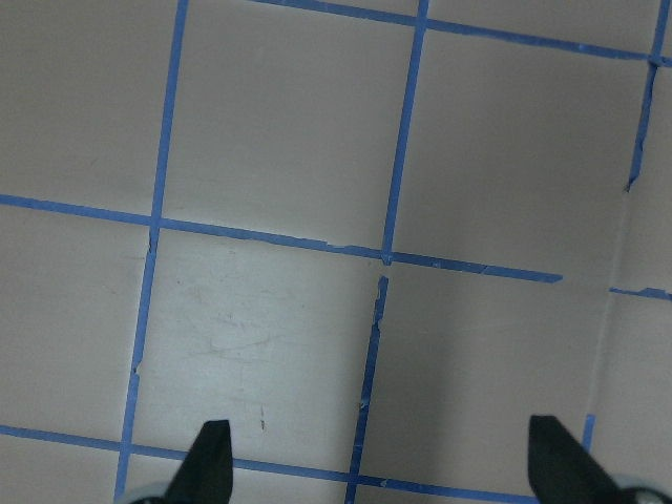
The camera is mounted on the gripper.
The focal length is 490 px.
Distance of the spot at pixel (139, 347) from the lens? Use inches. 19.9in
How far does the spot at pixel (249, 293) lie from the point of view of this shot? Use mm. 506mm
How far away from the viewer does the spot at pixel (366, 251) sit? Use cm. 50.5cm
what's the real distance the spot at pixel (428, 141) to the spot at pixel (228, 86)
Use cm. 21.2cm
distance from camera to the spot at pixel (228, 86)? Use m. 0.494m
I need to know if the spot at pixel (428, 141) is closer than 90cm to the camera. yes
